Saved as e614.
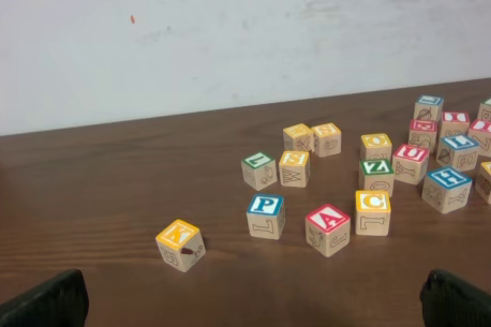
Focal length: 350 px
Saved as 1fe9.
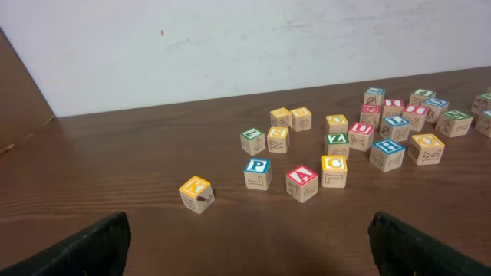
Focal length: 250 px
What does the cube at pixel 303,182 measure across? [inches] 1.7 inches
